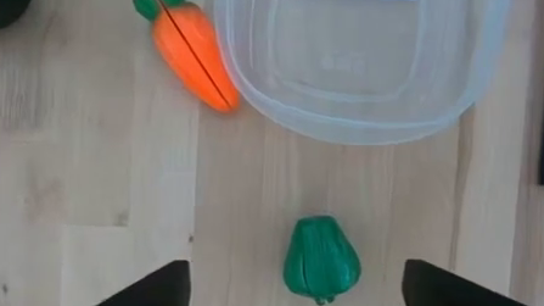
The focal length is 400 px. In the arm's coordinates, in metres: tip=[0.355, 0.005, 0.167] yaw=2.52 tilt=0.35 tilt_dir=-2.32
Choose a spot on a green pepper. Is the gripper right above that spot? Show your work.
Green pepper: pixel (323, 267)
Where the gripper would land: (269, 239)
Offset right in the picture ≈ 0.033 m
Offset up in the picture ≈ -0.016 m
Picture right, in the arm's axes = (cos(yaw), sin(yaw)) = (cos(2.52), sin(2.52)) = (-0.813, 0.582)
Picture up, in the arm's axes = (-sin(yaw), cos(yaw)) = (-0.582, -0.813)
Move = offset right · picture right + offset up · picture up = 0.033 · (-0.813, 0.582) + (-0.016) · (-0.582, -0.813) = (-0.018, 0.032) m
Goal = tip + move = (0.355, 0.005) + (-0.018, 0.032) = (0.337, 0.037) m
Length of the move = √((-0.018)² + 0.032²) = 0.037 m
Lined up (within 0.02 m)? 0.037 ≥ 0.02, so no
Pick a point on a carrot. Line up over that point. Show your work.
Carrot: pixel (184, 33)
Where the gripper would land: (269, 239)
Offset right in the picture ≈ -0.054 m
Offset up in the picture ≈ 0.129 m
Picture right, in the arm's axes = (cos(yaw), sin(yaw)) = (cos(2.52), sin(2.52)) = (-0.813, 0.582)
Picture up, in the arm's axes = (-sin(yaw), cos(yaw)) = (-0.582, -0.813)
Move = offset right · picture right + offset up · picture up = -0.054 · (-0.813, 0.582) + 0.129 · (-0.582, -0.813) = (-0.031, -0.136) m
Goal = tip + move = (0.355, 0.005) + (-0.031, -0.136) = (0.324, -0.131) m
Length of the move = √((-0.031)² + (-0.136)²) = 0.139 m
Already lined up (within 0.02 m)? 0.139 ≥ 0.02, so no
